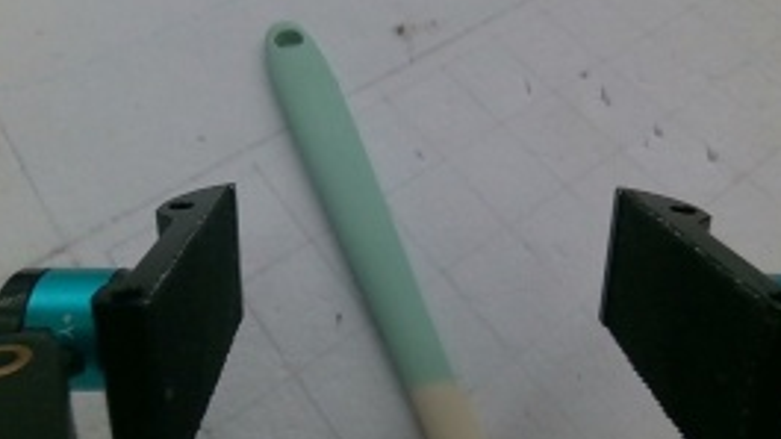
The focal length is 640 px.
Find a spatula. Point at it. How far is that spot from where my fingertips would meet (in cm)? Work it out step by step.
Where the fingertips would meet: at (417, 242), depth ≈ 11.4 cm
Spatula: at (363, 234), depth ≈ 14.5 cm
Forward = object depth - fingertip depth = 14.5 - 11.4 = 3.1 cm
Right of the fingertips ≈ -0.9 cm
Down from the fingertips ≈ 0.0 cm
Straight-line distance = √(forward² + right² + down²) = √(3.1² + (-0.9)² + 0.0²) = 3.2 cm
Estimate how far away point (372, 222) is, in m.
0.15
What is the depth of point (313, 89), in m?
0.17
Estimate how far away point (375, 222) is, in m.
0.15
